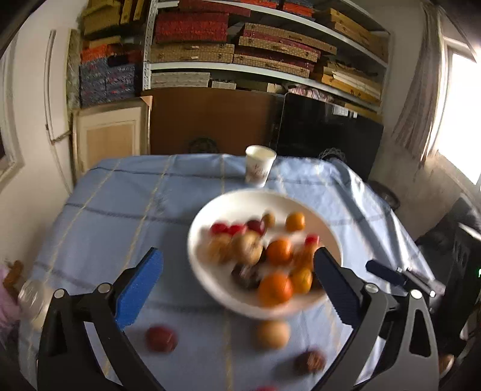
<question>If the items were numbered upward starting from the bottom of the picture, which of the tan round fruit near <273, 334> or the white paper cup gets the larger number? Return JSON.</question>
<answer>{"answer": "the white paper cup"}</answer>
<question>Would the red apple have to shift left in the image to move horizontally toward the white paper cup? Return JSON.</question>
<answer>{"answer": "no"}</answer>
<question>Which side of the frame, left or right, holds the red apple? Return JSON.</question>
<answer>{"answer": "left"}</answer>
